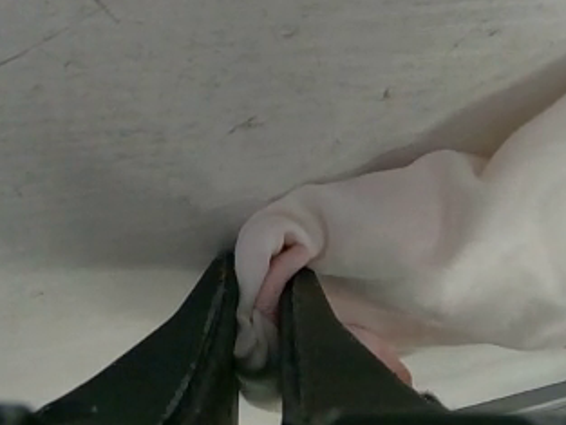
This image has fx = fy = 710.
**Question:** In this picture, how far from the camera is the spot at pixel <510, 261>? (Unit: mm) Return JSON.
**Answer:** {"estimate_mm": 144}

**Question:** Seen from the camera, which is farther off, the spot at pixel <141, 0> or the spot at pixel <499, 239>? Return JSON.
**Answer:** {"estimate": "spot at pixel <499, 239>"}

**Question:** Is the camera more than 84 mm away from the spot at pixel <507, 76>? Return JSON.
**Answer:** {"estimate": true}

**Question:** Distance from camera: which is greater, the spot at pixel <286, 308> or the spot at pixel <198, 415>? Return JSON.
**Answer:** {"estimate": "spot at pixel <286, 308>"}

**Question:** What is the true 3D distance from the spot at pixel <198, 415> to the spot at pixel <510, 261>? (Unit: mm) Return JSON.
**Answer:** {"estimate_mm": 90}

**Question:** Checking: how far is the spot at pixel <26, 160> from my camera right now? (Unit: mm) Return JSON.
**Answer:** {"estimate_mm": 109}

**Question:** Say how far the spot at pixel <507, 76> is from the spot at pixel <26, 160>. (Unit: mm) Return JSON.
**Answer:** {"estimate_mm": 83}

